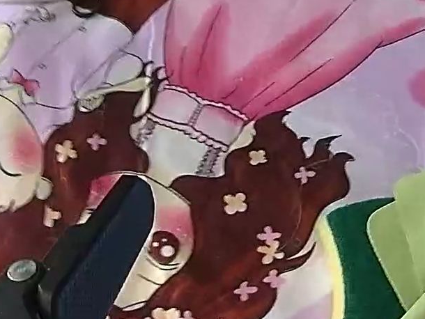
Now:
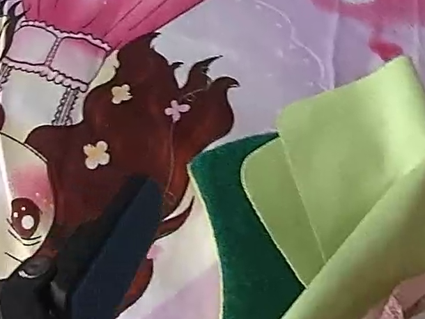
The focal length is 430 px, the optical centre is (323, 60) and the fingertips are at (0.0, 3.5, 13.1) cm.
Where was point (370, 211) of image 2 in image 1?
out of view
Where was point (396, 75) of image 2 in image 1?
out of view
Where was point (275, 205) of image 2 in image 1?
[390, 250]
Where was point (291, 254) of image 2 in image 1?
[398, 286]
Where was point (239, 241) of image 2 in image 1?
[361, 274]
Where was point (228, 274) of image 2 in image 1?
[351, 298]
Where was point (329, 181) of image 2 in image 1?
out of view
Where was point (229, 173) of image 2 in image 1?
[358, 224]
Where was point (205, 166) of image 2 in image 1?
[338, 219]
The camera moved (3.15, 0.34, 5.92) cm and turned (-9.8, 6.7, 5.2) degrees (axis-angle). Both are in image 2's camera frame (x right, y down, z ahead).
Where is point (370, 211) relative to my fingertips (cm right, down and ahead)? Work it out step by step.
Match in image 1: out of view, so can't triangulate
Depth ≈ 13.3 cm
Right of the camera ≈ 1.5 cm
Down from the camera ≈ 4.9 cm
From the fingertips = (right, down, depth) - fingertips = (1.5, 4.9, 13.3) - (0.0, 3.5, 13.1) = (1.5, 1.4, 0.2) cm
Between the fingers? maybe
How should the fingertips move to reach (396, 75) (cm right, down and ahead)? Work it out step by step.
Match in image 1: out of view, so can't triangulate
Depth ≈ 16.0 cm
Right of the camera = (x - centre x) × depth / focal length = (396 - 323) × 16.0 / 430 = 2.7 cm
Down from the camera = (y - centre y) × depth / focal length = (75 - 60) × 16.0 / 430 = 0.6 cm
From the fingertips = (right, down, depth) - fingertips = (2.7, 0.6, 16.0) - (0.0, 3.5, 13.1) = (2.7, -2.9, 2.9) cm
Between the fingers? no
